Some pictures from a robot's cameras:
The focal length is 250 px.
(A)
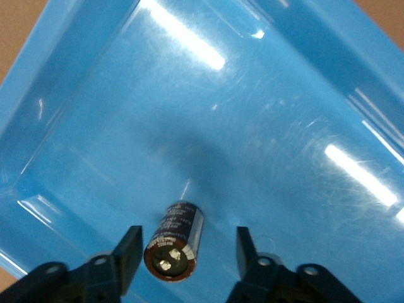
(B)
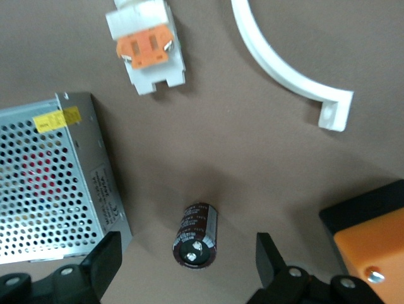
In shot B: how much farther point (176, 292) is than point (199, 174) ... 1.3 in
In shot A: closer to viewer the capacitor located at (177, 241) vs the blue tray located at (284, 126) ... The capacitor
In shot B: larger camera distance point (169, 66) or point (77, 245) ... Point (77, 245)
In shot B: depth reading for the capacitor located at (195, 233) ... 6.3 in
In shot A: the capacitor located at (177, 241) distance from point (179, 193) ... 1.8 in
